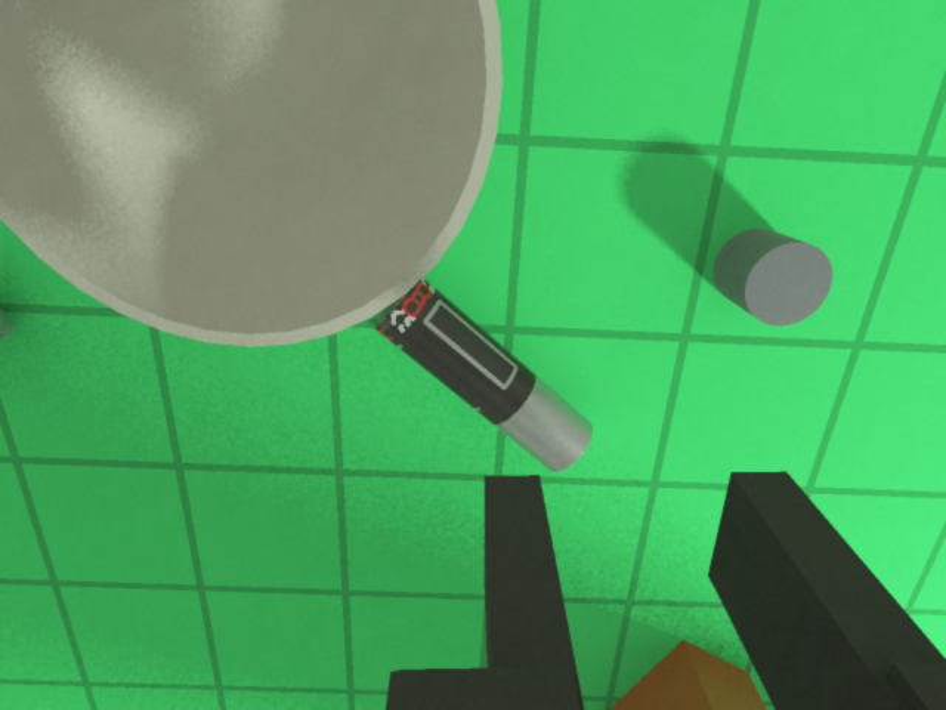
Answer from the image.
Gripper-to-cap at [773, 275] alignment offset, please. (Unit: cm) A rough figure will do. Spell it out.
right four centimetres; up three centimetres
Give the two-axis move, ignoring depth, that centers the gripper on the bowl at [246, 153]. (Unit: cm) A rough figure will do. Spell it out.
left eight centimetres; up six centimetres
In the wrist camera image, does the gripper need to move up or down to point straight at point [454, 619]?
down
I need to point straight at point [868, 154]. How much left/right, how much up/down, in cm? A rough figure will do. Spell it out.
right seven centimetres; up six centimetres
Move the end effector until it points at point [460, 366] — how far in each direction, sideways and vertical, in cm? A rough figure will do. Spell it out.
left three centimetres; up one centimetre
Relative move from jaws to the battery at [485, 376], in cm? A rough figure will do. Spell it out.
left two centimetres; up zero centimetres; forward five centimetres
